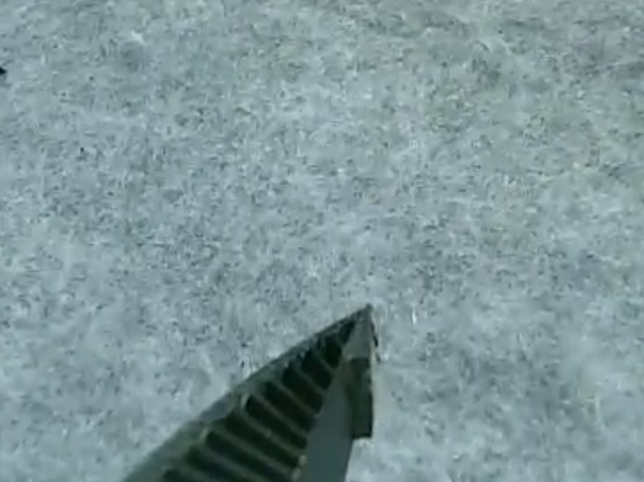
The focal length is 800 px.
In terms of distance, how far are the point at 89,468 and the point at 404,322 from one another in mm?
70

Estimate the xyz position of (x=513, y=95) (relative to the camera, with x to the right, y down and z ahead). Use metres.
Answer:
(0.044, -0.034, 0.182)

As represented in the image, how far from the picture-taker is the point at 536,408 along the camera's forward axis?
0.508 ft

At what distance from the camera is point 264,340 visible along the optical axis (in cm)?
17.1

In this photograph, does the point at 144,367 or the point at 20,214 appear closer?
the point at 144,367

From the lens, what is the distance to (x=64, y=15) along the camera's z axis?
217 millimetres

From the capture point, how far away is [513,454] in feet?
0.50

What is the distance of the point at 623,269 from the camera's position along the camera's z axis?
0.16 meters

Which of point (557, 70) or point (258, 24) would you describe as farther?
point (258, 24)

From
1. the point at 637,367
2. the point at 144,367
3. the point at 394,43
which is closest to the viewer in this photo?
the point at 637,367

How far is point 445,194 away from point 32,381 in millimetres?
97

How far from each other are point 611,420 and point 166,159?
4.52 inches

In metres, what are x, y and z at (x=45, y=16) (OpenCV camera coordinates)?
(-0.072, -0.059, 0.218)

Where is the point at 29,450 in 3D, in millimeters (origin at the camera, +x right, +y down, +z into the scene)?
(-59, 43, 172)

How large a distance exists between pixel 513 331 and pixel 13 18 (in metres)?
0.15

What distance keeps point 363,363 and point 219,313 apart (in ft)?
0.19

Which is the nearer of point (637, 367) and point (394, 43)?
point (637, 367)

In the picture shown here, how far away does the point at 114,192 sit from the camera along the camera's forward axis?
193mm

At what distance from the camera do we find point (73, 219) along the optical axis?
19.2 cm

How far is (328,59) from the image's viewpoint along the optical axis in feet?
0.64

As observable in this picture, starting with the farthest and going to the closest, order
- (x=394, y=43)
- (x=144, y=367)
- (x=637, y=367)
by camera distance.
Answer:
(x=394, y=43) → (x=144, y=367) → (x=637, y=367)

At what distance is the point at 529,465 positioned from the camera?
0.495 feet

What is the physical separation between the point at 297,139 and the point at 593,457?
9.5 centimetres
